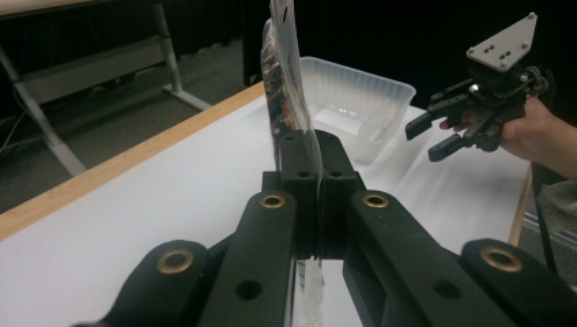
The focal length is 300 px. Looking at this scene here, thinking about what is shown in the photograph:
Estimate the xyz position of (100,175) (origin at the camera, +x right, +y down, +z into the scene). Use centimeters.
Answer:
(-30.6, 1.8, 47.6)

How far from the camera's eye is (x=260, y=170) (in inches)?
18.80

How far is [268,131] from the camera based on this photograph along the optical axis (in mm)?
560

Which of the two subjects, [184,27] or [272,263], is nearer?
[272,263]

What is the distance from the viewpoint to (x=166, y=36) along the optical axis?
171.1 centimetres

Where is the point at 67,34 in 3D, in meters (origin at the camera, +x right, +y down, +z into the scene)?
(-1.249, -0.728, 1.653)

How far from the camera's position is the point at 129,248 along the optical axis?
0.363 metres

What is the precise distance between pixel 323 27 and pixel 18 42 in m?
1.531

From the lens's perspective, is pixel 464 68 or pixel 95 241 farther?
pixel 464 68

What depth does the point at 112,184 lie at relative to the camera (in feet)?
1.453

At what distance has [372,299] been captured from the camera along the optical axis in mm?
71

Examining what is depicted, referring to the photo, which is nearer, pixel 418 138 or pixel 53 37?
pixel 418 138

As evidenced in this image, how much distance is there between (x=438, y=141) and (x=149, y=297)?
0.591m

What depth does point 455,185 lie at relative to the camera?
0.461m

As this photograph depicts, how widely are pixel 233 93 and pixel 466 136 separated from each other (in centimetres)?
185.7

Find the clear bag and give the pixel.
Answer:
[289,87]

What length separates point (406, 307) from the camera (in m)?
0.051
